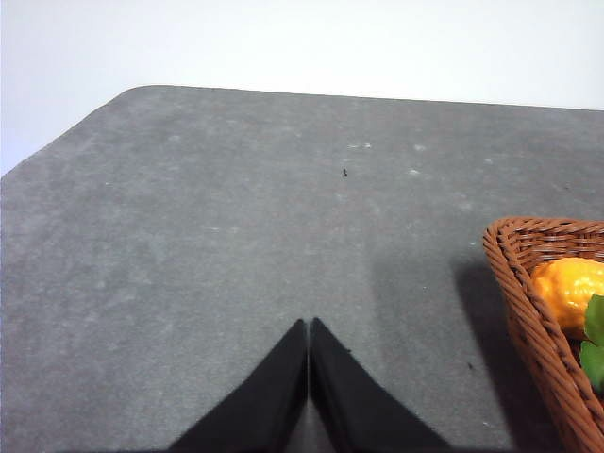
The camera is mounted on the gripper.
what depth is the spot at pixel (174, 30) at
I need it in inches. 26.8 in
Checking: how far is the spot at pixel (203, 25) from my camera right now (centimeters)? 67.4 cm
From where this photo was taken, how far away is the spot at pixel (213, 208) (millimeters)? 405 mm
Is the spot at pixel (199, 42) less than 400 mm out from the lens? no
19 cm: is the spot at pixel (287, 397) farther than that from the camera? no
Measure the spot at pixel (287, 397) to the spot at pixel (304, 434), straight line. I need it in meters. 0.160 m
